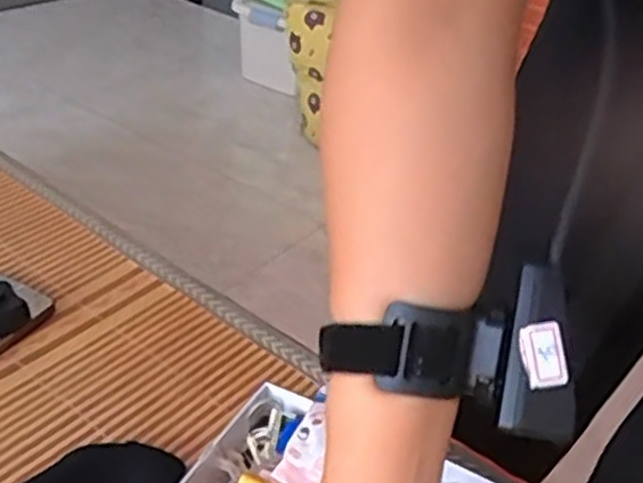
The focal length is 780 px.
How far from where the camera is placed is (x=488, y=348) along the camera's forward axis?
32.0cm

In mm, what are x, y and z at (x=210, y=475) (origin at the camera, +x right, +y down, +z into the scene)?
(-72, 148, 483)

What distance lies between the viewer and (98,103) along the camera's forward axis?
2073 millimetres

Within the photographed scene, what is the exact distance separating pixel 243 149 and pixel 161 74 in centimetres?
40.6

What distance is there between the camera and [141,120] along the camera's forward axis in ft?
6.718

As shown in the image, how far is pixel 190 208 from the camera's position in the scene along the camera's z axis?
1785mm

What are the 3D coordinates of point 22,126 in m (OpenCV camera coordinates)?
(-0.777, -0.296, 1.955)

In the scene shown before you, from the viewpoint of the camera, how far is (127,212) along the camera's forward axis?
68.94 inches

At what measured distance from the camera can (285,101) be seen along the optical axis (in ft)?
6.749

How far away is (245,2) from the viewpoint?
2053 millimetres

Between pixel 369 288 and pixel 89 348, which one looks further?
pixel 89 348

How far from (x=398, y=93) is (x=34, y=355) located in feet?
1.458

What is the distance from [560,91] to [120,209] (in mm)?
1467

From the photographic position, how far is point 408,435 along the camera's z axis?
30.8 cm

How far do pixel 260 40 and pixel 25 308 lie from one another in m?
1.573

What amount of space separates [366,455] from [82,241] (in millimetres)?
531

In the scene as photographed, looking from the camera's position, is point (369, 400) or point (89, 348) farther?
point (89, 348)

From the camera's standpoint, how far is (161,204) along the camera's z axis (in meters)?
1.787

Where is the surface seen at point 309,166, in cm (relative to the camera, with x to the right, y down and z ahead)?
(-3.7, -18.2, 190.2)

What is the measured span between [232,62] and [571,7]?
1.887 meters
